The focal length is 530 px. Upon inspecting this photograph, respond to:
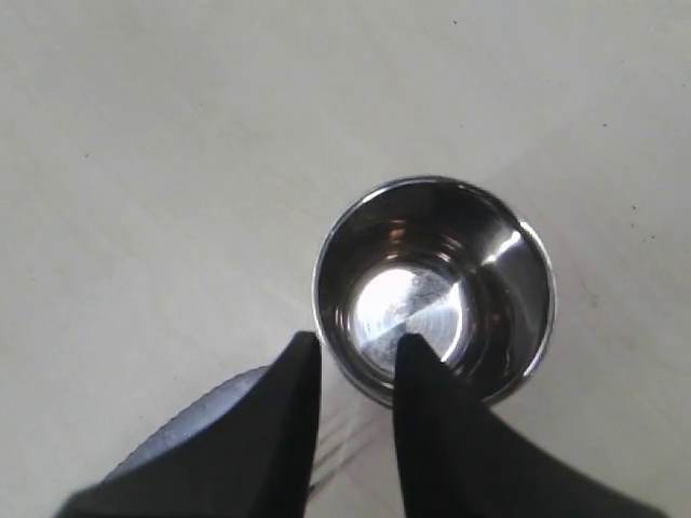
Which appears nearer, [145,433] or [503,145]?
[145,433]

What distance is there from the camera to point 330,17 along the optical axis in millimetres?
266

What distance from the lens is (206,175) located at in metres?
0.24

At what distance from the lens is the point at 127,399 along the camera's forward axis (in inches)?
8.56

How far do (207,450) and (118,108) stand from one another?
223mm

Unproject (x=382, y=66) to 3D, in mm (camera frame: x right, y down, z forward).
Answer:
(19, -83, 258)

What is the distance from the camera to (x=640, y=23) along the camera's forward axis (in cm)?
26.3

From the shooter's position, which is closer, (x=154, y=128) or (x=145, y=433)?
(x=145, y=433)

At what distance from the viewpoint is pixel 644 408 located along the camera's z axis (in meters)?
0.21

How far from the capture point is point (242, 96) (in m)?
0.26

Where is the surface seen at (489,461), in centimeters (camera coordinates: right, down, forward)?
(1.8, 2.9, 6.8)

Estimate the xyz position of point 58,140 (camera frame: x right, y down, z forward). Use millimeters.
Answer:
(-133, -45, 249)

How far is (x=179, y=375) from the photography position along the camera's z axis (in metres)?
0.22

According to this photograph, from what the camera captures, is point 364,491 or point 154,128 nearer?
point 364,491

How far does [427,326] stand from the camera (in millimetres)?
210

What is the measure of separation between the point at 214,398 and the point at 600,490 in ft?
0.59

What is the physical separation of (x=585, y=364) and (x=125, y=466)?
188 millimetres

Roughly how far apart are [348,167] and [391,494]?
13.7cm

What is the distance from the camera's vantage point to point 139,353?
222 millimetres

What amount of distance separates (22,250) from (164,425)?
0.329ft

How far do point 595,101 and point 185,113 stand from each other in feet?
0.63
